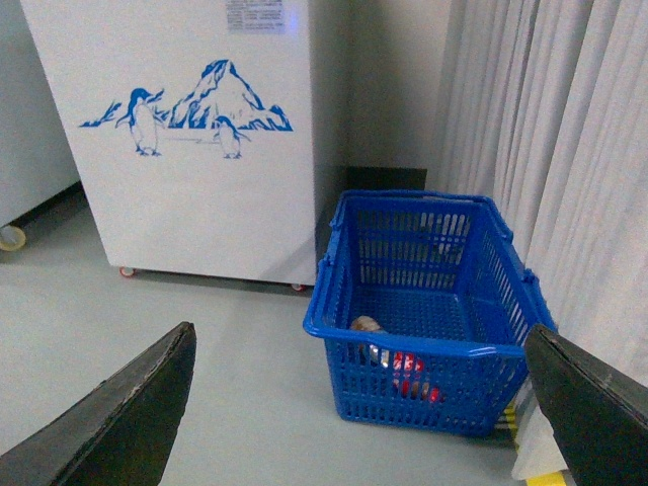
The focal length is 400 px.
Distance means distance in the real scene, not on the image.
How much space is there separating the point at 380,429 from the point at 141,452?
0.657 meters

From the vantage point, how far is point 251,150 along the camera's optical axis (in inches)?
28.53

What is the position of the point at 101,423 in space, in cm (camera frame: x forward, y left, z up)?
(6.6, 3.7, -2.9)

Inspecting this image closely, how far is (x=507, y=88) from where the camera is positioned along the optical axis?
2.321ft

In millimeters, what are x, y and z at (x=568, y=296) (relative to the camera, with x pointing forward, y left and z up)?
(500, -305, -60)

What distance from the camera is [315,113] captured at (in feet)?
2.347

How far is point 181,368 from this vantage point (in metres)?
0.089

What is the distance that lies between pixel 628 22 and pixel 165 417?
1.676ft

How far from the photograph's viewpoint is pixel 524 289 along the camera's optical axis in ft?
1.791

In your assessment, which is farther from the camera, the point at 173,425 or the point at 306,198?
the point at 306,198

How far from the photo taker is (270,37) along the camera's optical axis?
63.1cm

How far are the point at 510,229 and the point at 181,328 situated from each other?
71.3 centimetres

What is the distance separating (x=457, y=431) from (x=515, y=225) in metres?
0.362

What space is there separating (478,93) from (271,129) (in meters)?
0.511

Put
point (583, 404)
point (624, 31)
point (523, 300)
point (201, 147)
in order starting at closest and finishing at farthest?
point (583, 404), point (624, 31), point (523, 300), point (201, 147)

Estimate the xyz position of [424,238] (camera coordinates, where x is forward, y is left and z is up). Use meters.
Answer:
(0.862, -0.214, 0.020)

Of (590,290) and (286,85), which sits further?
(286,85)

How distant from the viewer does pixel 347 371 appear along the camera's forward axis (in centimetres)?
59.8

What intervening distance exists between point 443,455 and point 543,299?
0.970ft

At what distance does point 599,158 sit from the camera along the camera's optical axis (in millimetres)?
432

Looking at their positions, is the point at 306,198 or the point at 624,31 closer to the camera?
the point at 624,31

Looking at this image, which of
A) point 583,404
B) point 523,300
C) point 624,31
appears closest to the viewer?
point 583,404

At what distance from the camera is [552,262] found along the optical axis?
539 mm
